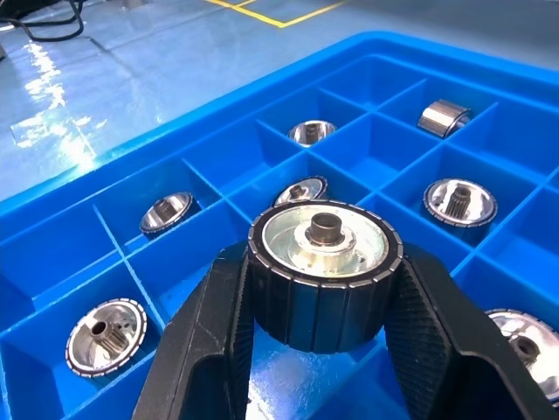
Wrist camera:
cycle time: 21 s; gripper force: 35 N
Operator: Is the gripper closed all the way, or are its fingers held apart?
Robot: Its fingers are held apart, partly open around a round part.
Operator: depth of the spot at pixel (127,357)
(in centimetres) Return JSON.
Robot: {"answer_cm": 13.9}
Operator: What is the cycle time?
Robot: 21 s
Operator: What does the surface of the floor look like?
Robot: The floor is smooth and glossy, with bright reflections on it.
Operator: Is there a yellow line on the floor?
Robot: Yes, there is.
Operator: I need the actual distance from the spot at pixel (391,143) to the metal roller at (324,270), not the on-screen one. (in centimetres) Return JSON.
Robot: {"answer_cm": 16.7}
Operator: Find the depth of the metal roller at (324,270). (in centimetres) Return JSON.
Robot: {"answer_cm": 7.5}
